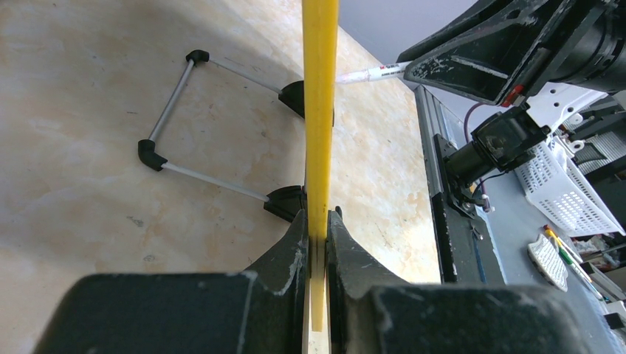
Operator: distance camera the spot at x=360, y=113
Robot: 0.495 m
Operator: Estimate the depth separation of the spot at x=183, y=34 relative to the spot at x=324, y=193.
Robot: 0.240 m
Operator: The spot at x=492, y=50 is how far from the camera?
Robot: 0.238 m
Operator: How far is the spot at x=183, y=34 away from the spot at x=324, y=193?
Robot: 0.321 m
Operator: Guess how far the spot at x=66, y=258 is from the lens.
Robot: 0.169 m
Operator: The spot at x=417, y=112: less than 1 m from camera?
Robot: yes
